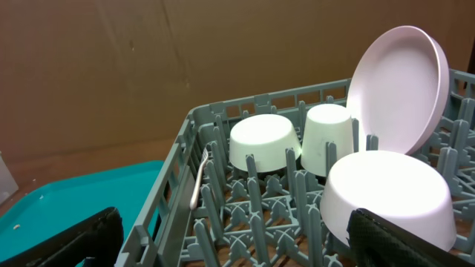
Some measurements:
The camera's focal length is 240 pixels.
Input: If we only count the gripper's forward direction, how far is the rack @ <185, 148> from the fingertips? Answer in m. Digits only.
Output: 0.27
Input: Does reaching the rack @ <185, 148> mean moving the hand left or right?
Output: left
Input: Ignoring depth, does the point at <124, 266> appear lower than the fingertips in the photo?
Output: yes
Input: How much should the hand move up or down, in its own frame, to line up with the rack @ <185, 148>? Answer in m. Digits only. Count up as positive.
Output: -0.12
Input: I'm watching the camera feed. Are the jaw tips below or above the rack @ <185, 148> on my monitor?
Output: below
